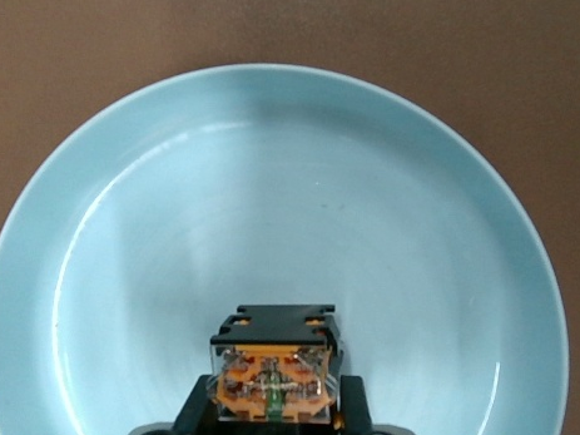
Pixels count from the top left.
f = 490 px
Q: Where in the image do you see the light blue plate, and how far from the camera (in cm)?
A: 281,181, 16.1 cm
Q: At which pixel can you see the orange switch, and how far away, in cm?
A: 276,379, 12.7 cm
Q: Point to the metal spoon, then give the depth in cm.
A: There isn't a metal spoon in this view.
